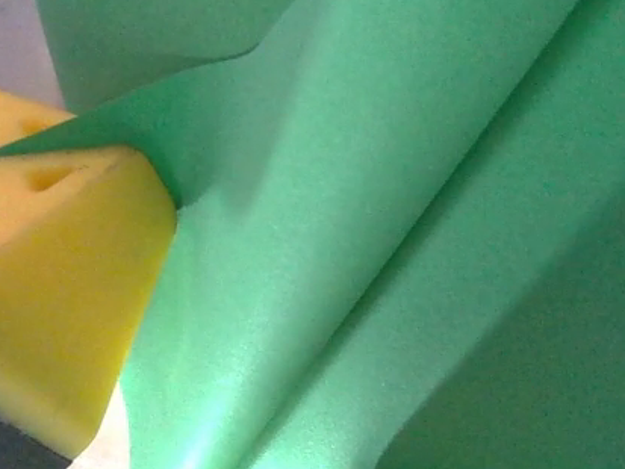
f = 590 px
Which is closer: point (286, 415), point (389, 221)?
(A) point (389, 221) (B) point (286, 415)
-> A
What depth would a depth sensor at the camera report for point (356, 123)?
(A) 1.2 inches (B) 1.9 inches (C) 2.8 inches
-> C
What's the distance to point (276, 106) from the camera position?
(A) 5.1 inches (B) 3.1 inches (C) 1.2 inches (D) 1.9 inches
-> B
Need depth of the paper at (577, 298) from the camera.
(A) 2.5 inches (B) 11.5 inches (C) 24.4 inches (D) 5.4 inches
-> A
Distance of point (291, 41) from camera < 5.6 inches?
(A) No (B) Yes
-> B
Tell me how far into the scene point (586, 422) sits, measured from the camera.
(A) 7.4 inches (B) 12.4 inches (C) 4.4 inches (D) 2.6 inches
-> D
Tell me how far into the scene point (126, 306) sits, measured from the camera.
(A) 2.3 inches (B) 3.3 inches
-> B
